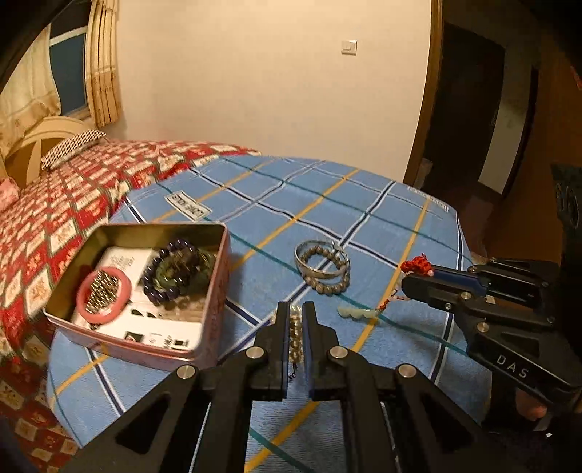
The estimated depth of point x=163, y=176 from the camera is 0.43 metres.
The straight-line distance between point x=302, y=131 and point x=441, y=177 is 1.52 metres.
Between point x=163, y=176 and point x=260, y=345, the distance is 0.49 metres.
